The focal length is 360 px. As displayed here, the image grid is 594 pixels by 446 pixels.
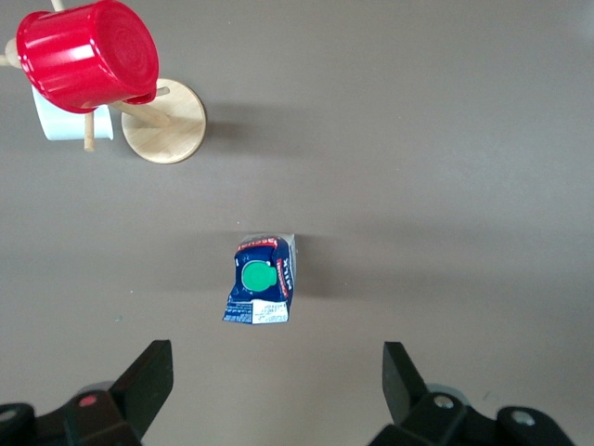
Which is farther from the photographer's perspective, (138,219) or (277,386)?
(277,386)

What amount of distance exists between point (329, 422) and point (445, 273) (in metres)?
0.319

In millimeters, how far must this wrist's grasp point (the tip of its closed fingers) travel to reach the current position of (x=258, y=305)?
217

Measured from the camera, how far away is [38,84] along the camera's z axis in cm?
26.1

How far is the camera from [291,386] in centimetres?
60.0

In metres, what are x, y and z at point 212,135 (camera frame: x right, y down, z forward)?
(-0.134, -0.140, 0.547)

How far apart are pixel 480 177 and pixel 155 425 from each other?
0.673 metres

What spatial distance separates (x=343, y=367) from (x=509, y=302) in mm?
291

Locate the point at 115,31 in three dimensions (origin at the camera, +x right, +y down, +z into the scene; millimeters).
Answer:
(-132, -140, 255)

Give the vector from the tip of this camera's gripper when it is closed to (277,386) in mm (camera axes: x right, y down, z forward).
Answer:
(-26, 205, 436)

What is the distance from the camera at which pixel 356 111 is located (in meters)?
0.545

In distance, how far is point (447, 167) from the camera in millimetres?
556

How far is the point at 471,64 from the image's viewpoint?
1.764ft

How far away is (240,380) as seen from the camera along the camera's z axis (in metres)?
0.598

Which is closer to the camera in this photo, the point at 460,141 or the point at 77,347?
the point at 460,141

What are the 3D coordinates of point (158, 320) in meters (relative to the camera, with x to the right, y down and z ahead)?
(-0.231, 0.152, 0.584)

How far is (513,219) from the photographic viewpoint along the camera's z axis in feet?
1.859

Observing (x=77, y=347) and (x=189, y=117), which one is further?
(x=77, y=347)

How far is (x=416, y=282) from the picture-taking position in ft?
1.896

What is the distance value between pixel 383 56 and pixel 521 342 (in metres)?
0.511

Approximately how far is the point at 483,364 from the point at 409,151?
1.227 ft

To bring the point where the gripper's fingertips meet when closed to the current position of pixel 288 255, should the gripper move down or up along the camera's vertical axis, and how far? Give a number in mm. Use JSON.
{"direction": "up", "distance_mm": 26}

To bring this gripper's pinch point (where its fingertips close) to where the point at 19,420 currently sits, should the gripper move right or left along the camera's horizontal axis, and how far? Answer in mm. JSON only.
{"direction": "left", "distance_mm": 63}

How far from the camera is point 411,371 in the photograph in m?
0.125

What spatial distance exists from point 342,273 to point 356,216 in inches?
3.73
